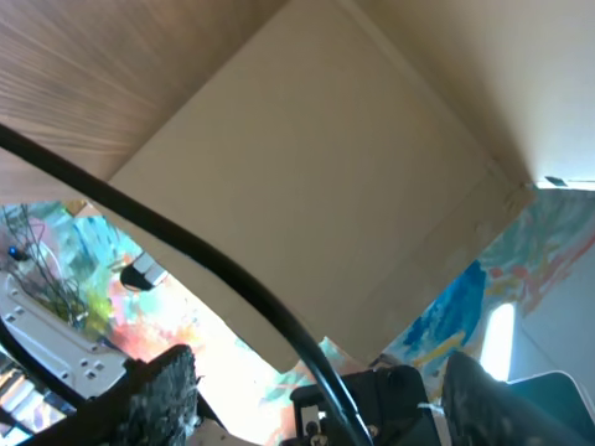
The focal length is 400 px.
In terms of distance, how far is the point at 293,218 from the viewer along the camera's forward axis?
0.989 meters

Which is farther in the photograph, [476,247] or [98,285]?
[98,285]

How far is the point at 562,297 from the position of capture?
2571 millimetres

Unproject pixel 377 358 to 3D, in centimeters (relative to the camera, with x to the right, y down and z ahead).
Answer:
(20.7, 35.1, 102.5)

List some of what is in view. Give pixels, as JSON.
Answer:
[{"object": "black cord", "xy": [176, 242]}]

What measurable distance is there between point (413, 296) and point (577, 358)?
6.407 feet

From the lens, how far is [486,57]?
2.341 feet

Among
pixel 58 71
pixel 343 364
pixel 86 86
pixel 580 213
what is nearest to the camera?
pixel 58 71

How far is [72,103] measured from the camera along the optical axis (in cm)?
61.8

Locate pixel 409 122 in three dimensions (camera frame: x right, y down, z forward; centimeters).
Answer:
(27.7, -24.9, 97.4)

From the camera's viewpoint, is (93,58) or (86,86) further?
(86,86)

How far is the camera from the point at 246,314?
3.253 feet

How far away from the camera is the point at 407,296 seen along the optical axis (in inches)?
39.47

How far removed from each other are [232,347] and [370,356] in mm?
1512

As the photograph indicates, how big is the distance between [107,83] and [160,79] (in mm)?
137

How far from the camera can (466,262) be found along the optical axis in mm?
1006

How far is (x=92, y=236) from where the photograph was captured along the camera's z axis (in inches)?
91.82

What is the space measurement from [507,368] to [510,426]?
7.513 feet
